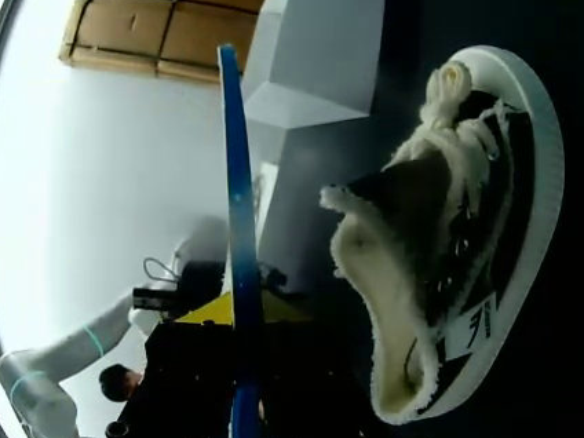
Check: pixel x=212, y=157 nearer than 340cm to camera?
Yes
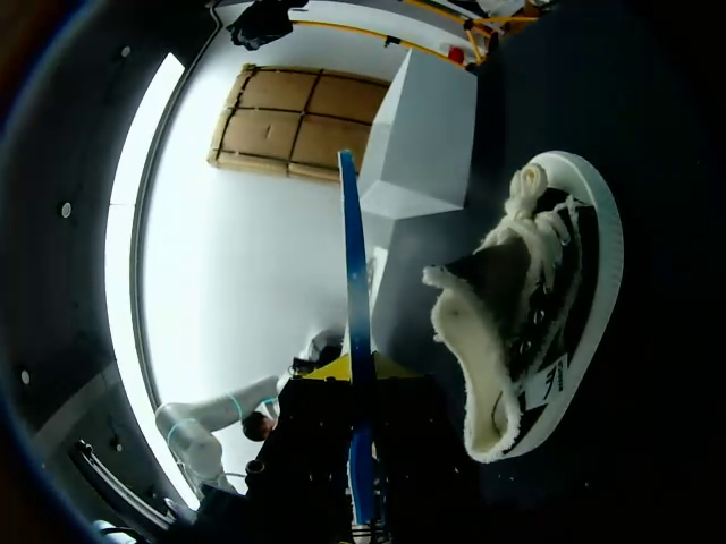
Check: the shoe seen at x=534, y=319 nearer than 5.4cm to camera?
No
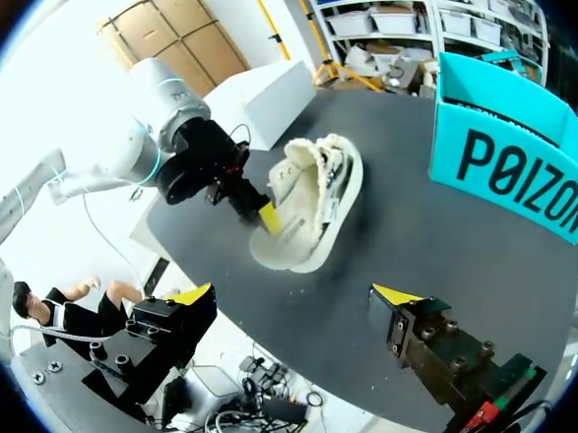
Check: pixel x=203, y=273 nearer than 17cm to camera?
No
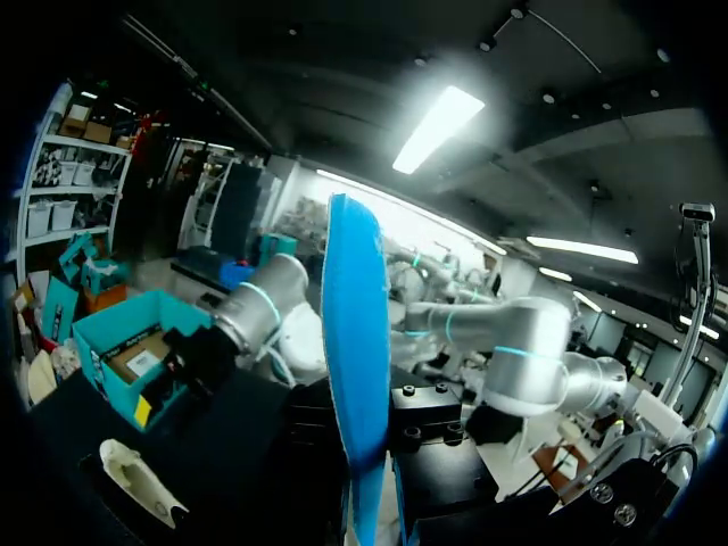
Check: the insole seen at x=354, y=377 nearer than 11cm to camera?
Yes
